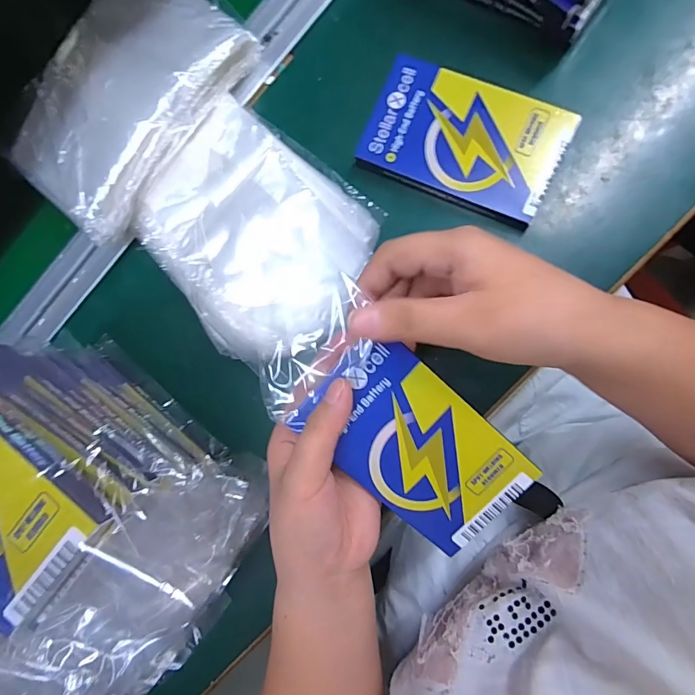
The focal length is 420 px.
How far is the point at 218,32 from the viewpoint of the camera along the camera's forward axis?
12.70 inches

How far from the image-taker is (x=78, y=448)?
229mm

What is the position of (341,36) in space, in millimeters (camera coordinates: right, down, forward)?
(-3, -230, 335)

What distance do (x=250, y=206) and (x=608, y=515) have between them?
1.004 ft

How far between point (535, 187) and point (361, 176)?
0.404 ft

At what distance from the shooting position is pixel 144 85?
1.046 ft

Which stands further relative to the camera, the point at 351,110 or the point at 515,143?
the point at 351,110

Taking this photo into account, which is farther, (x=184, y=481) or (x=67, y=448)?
(x=184, y=481)

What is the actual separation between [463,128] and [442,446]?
217mm

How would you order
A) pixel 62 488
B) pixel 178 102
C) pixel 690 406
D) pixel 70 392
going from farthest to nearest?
pixel 178 102 > pixel 70 392 > pixel 690 406 > pixel 62 488

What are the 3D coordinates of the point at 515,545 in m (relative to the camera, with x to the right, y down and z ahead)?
(0.106, 0.125, 0.247)

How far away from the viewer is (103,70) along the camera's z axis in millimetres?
320

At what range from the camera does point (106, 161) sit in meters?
0.311

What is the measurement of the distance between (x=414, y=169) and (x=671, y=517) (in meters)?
0.263

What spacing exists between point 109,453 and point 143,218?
0.611 ft

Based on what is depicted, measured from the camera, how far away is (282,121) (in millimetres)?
335

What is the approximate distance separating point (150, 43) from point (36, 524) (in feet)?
1.054

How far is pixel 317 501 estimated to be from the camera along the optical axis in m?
0.209

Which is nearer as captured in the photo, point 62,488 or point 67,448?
point 62,488

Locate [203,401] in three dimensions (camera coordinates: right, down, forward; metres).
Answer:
(-0.116, 0.046, 0.344)

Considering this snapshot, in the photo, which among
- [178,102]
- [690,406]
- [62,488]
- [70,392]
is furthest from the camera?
[178,102]

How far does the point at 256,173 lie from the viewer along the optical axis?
0.318 m

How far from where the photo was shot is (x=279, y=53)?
34.6 cm
